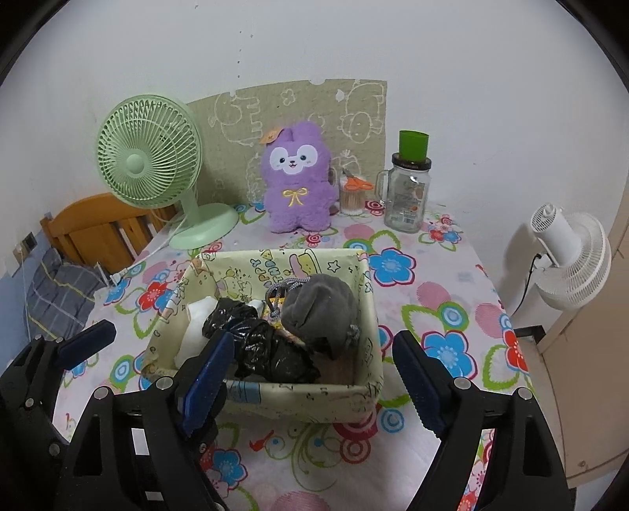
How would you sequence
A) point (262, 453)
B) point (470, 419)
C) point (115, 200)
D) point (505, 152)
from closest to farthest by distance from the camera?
point (470, 419), point (262, 453), point (505, 152), point (115, 200)

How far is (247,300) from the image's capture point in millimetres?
300

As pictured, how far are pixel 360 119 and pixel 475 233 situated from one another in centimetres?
43.6

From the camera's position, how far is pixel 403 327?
0.928 feet

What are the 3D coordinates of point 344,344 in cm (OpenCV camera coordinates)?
(2.6, 6.2, 19.4)

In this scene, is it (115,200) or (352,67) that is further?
(115,200)

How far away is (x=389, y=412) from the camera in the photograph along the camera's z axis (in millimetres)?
205

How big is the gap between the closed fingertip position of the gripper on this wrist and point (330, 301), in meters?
0.063

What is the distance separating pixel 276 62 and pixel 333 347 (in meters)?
0.514

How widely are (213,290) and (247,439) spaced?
180 millimetres

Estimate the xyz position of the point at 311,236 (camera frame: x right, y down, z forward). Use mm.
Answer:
(-1, -60, 444)

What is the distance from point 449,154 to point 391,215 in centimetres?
23.2

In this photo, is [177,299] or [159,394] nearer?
[159,394]

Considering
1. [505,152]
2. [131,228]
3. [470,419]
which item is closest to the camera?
[470,419]

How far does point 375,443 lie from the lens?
7.21 inches

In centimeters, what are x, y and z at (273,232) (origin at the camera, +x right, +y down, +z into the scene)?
(-7.6, -7.1, 46.5)

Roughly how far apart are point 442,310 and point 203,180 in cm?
58.8

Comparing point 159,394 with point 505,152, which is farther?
point 505,152

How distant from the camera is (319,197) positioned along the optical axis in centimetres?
42.7

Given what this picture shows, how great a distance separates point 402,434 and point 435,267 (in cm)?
26.2

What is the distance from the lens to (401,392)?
0.725 ft

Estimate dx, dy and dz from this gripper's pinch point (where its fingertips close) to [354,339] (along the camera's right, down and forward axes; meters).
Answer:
(0.034, 0.023, 0.071)

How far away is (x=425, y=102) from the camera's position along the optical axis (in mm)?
375

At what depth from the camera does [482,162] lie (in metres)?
0.435

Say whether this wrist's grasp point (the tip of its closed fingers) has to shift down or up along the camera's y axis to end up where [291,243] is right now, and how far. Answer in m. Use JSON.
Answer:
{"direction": "up", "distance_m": 0.083}

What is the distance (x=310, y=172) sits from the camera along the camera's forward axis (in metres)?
0.414

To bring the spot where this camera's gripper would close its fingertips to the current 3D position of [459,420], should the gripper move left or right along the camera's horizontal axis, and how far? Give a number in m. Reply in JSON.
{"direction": "right", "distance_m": 0.043}
